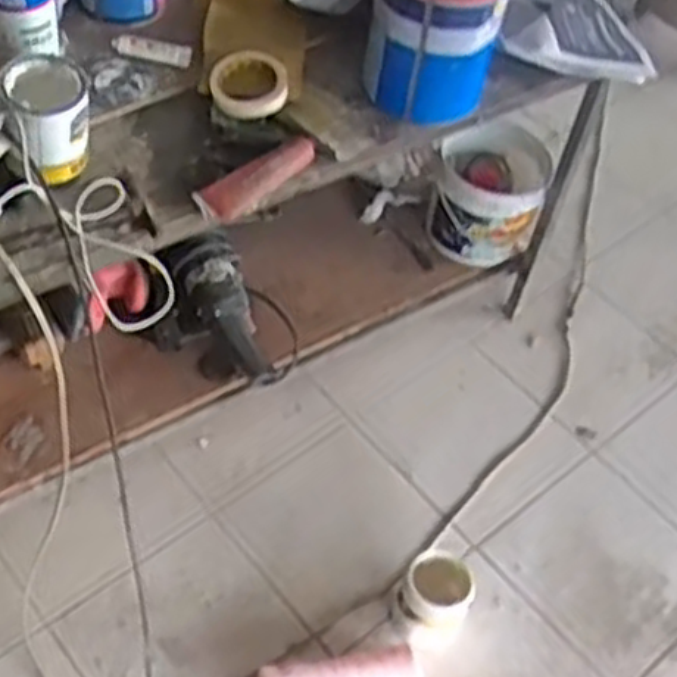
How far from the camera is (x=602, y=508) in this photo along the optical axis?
1.84 meters

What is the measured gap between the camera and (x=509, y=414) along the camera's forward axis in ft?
6.45

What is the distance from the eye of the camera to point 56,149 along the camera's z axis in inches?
47.26

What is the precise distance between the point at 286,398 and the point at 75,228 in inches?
30.96

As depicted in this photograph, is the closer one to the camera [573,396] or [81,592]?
[81,592]

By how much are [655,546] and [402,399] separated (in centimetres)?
50.8

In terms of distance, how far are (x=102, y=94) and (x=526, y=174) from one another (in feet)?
3.08

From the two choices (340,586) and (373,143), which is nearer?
(373,143)

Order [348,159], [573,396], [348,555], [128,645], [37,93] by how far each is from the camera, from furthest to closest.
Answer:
1. [573,396]
2. [348,555]
3. [128,645]
4. [348,159]
5. [37,93]

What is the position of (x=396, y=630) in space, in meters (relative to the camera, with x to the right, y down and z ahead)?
(0.089, 0.450, 1.612)

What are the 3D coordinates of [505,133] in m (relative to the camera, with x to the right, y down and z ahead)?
(0.326, -0.401, 2.005)

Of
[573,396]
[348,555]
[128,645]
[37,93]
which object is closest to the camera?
[37,93]

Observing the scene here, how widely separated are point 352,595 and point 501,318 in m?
0.74

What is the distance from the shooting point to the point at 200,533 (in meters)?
1.67

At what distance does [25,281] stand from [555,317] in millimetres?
1279

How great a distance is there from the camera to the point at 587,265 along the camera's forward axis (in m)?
2.29

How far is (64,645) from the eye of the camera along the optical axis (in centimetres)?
153.4

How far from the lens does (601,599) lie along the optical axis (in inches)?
67.47

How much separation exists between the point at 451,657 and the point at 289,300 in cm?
68.5

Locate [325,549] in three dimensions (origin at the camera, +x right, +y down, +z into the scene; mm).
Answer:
(-21, 346, 1704)

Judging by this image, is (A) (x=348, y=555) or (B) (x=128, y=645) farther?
(A) (x=348, y=555)

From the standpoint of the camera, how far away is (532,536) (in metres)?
1.76

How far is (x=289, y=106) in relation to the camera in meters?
1.41
